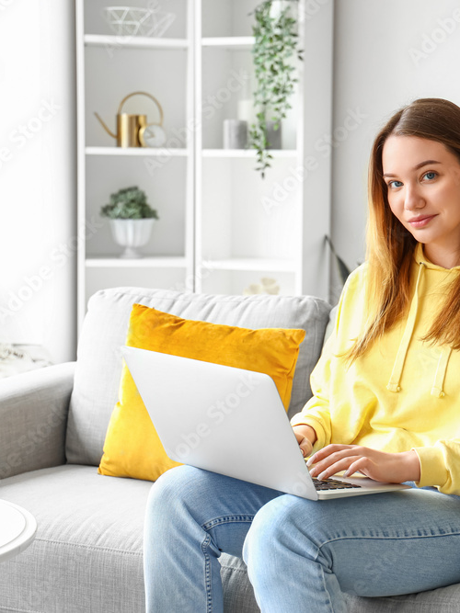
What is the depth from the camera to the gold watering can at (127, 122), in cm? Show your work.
Edges: (93, 114), (163, 114)
Real size across the line of sight ≈ 27.8 cm
Size in pixels = 163 - 93 = 70 px
Focal length ≈ 910 px
Distance = focal length * real size / size in pixels = 910 * 27.8 / 70 = 361.4 cm
